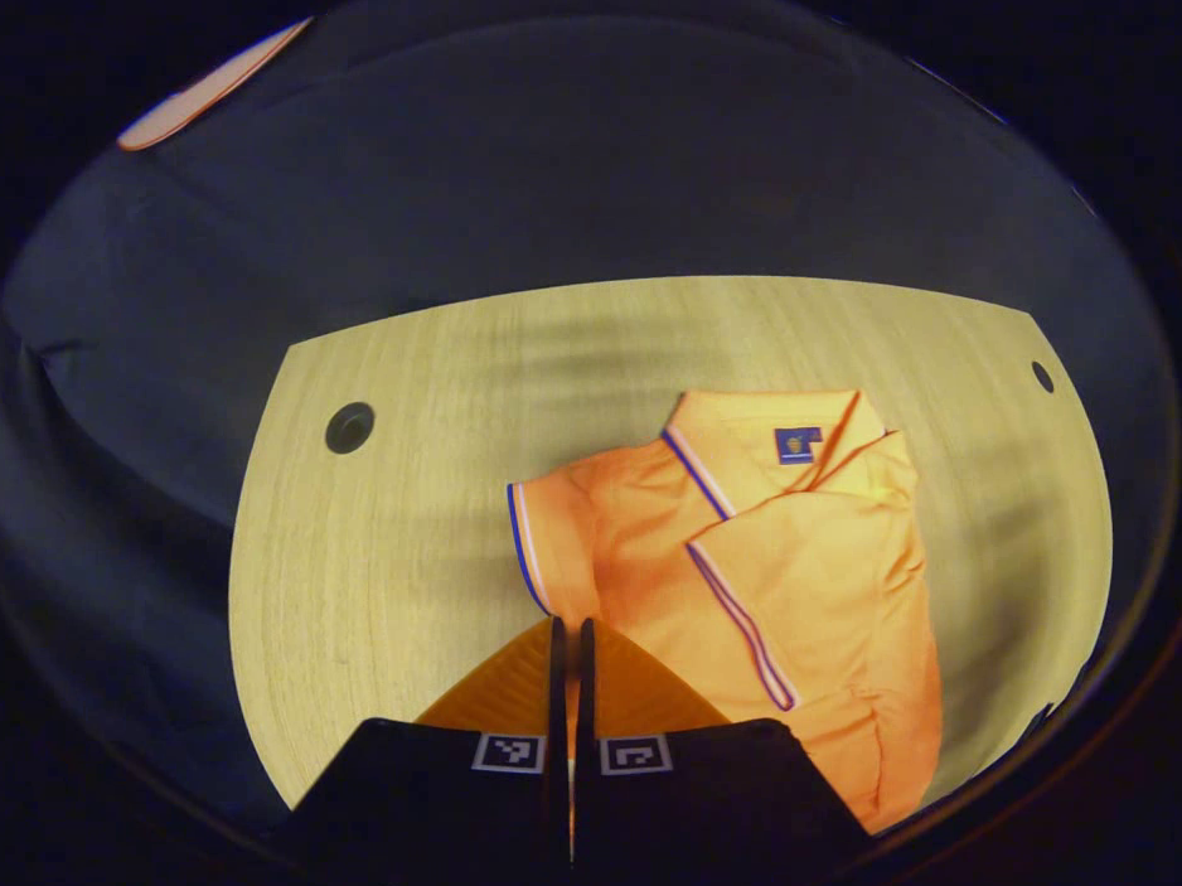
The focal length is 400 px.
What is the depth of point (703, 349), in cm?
33.3
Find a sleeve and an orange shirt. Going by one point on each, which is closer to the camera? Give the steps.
Sleeve: at (550, 500), depth ≈ 16.4 cm
Orange shirt: at (723, 538), depth ≈ 25.3 cm
Depths: 16.4 < 25.3
Answer: sleeve
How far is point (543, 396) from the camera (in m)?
0.337
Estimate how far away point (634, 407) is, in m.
0.317
